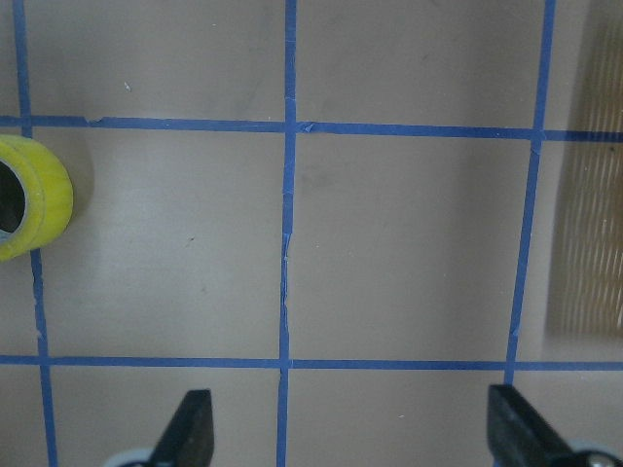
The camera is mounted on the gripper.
> Depth estimate for the point at (x=53, y=250), please. Tell me briefly.
The point at (x=53, y=250) is at a depth of 17.3 inches.
> What's the range from the camera to the point at (x=536, y=216)? Answer in a sentence.
The distance from the camera to the point at (x=536, y=216) is 17.7 inches.
> Give the 3D distance separating the point at (x=456, y=183) and the point at (x=536, y=216). Answer in a sentence.
The point at (x=456, y=183) and the point at (x=536, y=216) sit about 3.5 inches from each other.
> Estimate the distance from the camera to the point at (x=307, y=104). Tell me briefly.
The depth of the point at (x=307, y=104) is 16.7 inches.
> Report the depth value at the point at (x=586, y=177). Tell me briefly.
The depth of the point at (x=586, y=177) is 17.5 inches.
> Determine whether the point at (x=87, y=214) is positioned at a distance of less than 30 inches from the camera. True or false?
True.
> Using depth, how far is the point at (x=161, y=81) from the point at (x=87, y=214)? Answer in a sentence.
Going straight from the point at (x=161, y=81) to the point at (x=87, y=214) covers 5.8 inches.
